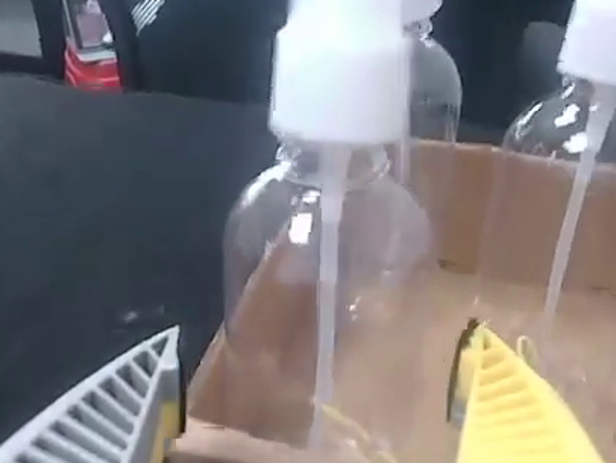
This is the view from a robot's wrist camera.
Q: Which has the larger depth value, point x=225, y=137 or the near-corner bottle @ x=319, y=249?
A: My answer is point x=225, y=137.
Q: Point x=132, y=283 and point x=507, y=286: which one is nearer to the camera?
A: I'd say point x=507, y=286.
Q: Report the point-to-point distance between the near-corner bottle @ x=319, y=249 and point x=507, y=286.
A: Roughly 81 millimeters in a straight line.
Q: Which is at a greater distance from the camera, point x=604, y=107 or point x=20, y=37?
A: It would be point x=20, y=37.
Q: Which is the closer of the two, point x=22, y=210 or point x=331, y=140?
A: Point x=331, y=140, it seems.
